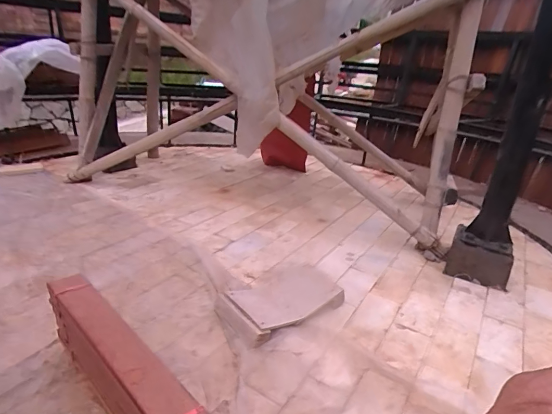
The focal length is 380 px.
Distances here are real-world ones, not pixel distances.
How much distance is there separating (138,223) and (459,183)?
1.77m

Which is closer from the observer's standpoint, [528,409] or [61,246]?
[528,409]

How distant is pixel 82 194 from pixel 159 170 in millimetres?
510

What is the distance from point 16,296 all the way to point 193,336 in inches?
20.12

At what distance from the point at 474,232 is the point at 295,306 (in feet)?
2.23

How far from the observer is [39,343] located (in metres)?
0.85

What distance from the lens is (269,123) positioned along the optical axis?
1.41m

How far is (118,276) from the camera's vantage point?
3.717ft

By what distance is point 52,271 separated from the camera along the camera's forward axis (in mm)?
1092

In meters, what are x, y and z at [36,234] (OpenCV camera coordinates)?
(-0.846, 0.097, 1.340)

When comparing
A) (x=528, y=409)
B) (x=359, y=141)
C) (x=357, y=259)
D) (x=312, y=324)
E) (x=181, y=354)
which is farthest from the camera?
(x=359, y=141)

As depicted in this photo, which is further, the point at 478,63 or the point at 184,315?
the point at 478,63

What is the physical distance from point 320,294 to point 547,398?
0.89 meters

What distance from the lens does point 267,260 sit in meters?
1.27

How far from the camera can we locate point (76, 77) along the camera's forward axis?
206.1 centimetres

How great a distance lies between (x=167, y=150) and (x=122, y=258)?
1453mm

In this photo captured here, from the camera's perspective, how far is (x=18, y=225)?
4.562ft

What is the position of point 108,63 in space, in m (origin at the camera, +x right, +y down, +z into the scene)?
(-0.943, -0.812, 2.140)

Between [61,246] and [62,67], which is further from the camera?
[62,67]

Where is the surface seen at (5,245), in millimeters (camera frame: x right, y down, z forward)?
(-898, 129, 1258)

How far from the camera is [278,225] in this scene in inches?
59.15

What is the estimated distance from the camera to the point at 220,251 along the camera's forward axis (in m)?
1.29

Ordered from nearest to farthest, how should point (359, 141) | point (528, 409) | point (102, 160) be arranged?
1. point (528, 409)
2. point (102, 160)
3. point (359, 141)
